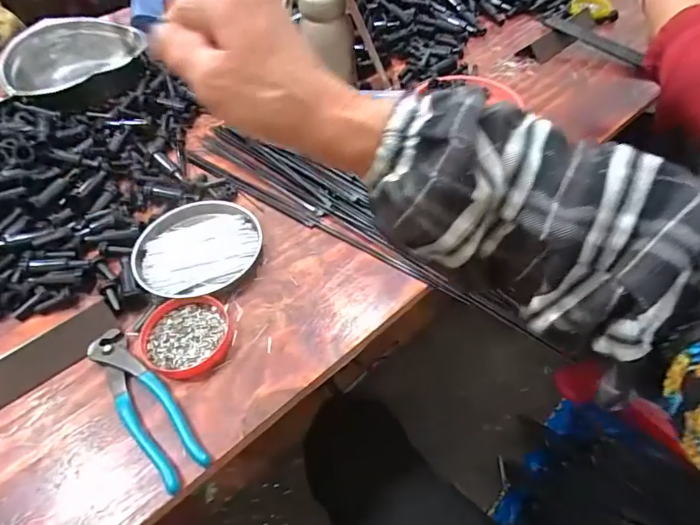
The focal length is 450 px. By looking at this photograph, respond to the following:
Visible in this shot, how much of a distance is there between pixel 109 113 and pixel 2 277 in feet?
0.925

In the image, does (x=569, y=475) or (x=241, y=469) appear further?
(x=241, y=469)

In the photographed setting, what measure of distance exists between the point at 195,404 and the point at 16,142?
44.4 cm

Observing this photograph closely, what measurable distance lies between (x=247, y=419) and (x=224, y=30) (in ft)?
0.969

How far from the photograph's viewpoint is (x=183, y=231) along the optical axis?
534mm

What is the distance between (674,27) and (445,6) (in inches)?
17.12

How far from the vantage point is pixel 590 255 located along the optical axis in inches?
8.62

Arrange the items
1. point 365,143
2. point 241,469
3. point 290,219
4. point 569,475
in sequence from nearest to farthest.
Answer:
point 365,143 → point 290,219 → point 569,475 → point 241,469

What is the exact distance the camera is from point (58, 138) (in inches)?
23.75

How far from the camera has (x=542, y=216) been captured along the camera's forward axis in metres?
0.215

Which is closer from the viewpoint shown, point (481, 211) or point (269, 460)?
point (481, 211)

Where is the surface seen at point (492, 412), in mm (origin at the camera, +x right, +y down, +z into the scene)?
(386, 404, 1221)

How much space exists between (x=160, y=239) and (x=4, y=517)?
28.6 cm

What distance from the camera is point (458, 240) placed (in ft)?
0.742

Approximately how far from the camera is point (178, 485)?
13.76 inches

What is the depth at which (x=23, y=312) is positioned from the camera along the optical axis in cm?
46.8

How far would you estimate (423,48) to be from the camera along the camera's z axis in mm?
754

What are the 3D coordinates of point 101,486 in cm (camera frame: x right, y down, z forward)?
(-19.6, 17.7, 36.0)

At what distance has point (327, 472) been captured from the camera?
57.6 centimetres

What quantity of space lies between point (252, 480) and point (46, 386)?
801mm

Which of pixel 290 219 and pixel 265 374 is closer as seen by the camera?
pixel 265 374

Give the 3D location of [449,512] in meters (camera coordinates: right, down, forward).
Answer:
(0.118, 0.299, 0.540)

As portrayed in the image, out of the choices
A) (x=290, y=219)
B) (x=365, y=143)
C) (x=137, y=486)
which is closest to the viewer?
(x=365, y=143)
